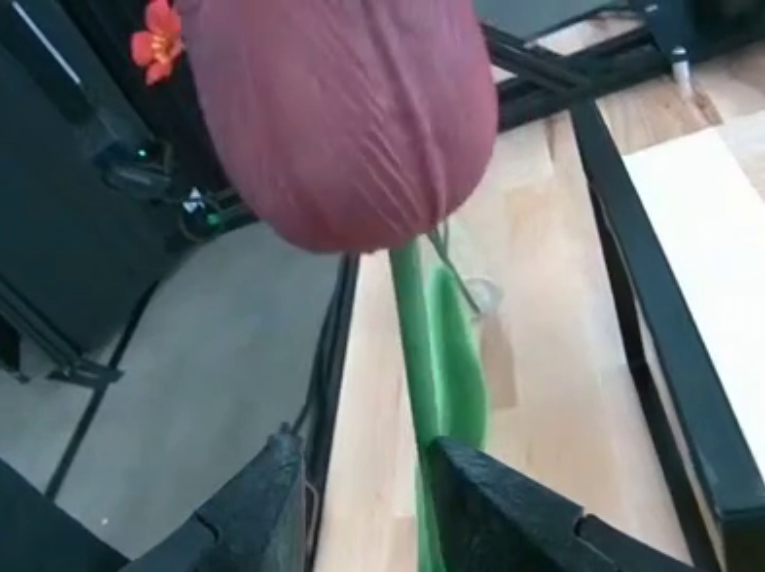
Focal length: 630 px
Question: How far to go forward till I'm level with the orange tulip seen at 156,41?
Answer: 21.7 centimetres

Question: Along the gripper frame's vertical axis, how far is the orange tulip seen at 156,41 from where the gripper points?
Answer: up 8.7 centimetres

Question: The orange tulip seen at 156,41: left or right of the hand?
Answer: left

